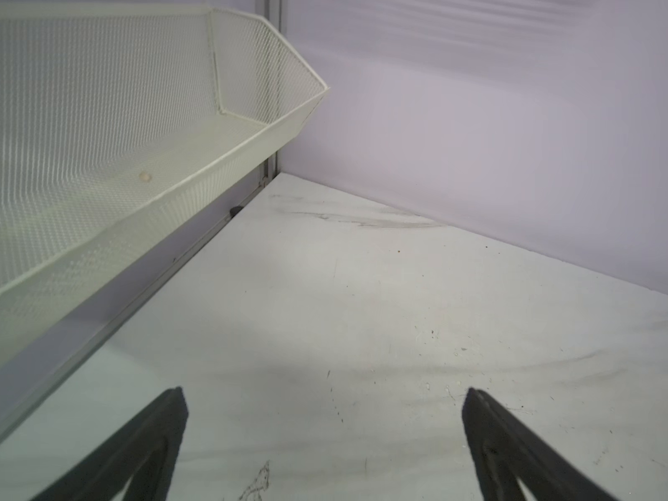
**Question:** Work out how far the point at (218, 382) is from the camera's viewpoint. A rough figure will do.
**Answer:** Approximately 0.25 metres.

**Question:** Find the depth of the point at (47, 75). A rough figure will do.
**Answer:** I'd estimate 0.17 metres.

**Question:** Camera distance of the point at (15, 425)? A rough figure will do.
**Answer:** Somewhere near 0.21 metres.

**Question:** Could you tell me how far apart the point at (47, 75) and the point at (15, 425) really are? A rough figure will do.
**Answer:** Best guess: 0.24 metres.

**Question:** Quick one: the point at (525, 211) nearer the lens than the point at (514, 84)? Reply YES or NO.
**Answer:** NO

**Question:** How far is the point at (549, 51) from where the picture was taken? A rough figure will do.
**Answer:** Roughly 0.35 metres.

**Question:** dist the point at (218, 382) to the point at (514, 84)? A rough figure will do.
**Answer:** Around 0.48 metres.

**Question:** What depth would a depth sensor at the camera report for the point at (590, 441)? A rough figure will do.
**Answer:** Close to 0.26 metres.

